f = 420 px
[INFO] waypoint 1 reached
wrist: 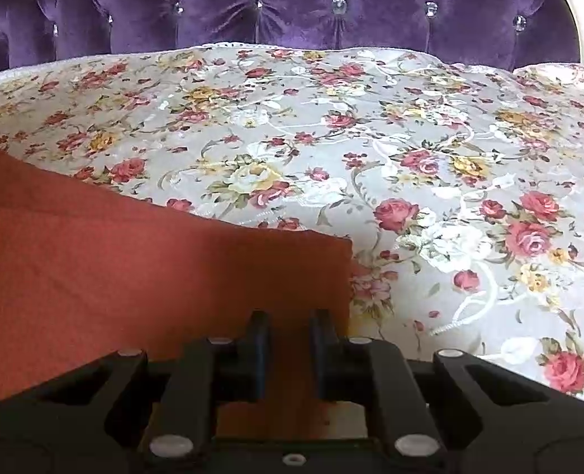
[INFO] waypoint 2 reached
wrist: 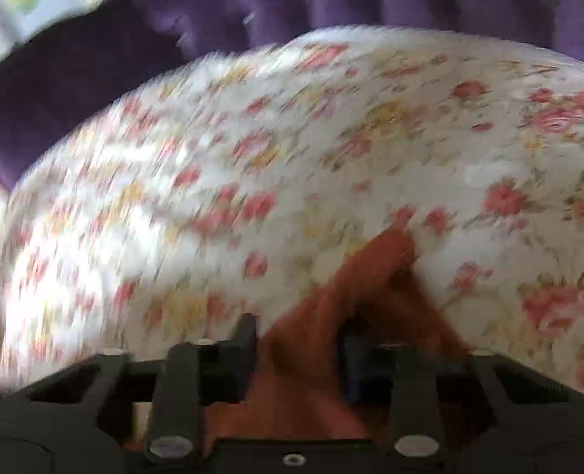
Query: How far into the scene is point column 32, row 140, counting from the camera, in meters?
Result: 0.518 meters.
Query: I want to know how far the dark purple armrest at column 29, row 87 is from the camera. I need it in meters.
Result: 0.503 meters.
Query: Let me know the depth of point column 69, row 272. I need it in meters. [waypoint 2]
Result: 0.309 meters.
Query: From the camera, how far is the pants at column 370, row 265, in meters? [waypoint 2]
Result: 0.157 meters.
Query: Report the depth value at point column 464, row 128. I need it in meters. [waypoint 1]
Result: 0.280 meters.
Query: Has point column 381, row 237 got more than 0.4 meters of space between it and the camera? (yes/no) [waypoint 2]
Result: No.
